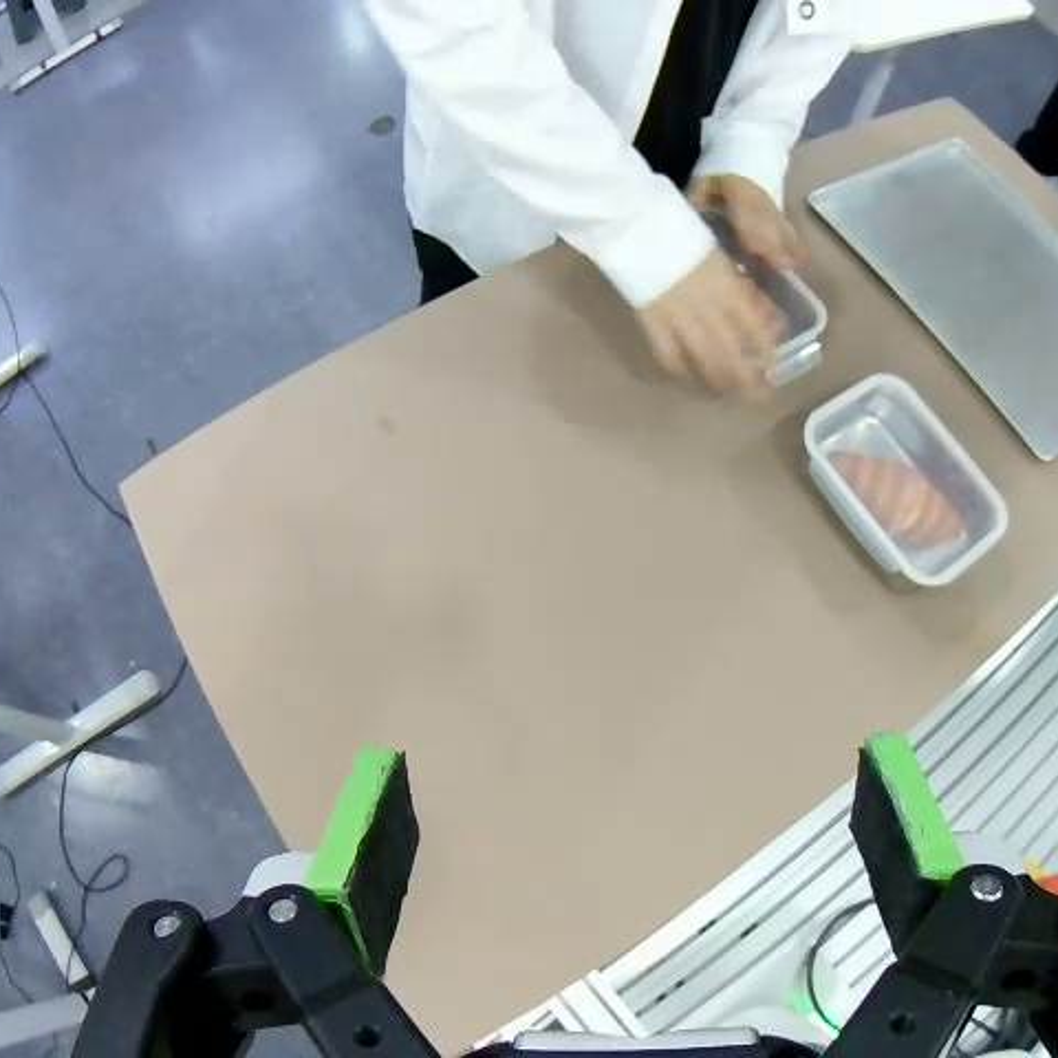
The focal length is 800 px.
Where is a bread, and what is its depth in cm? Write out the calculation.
Pixel: (895, 494)
Endpoints: (855, 454), (944, 543)
Size in the image = √((944 - 855)² + (543 - 454)²) = 126 px
Actual size ≈ 11.9 cm
Depth = focal length · actual size / size in the image = 800 · 11.9 / 126 = 75.6 cm
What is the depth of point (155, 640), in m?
1.467
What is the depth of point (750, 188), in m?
0.712
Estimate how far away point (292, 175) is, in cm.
190.9
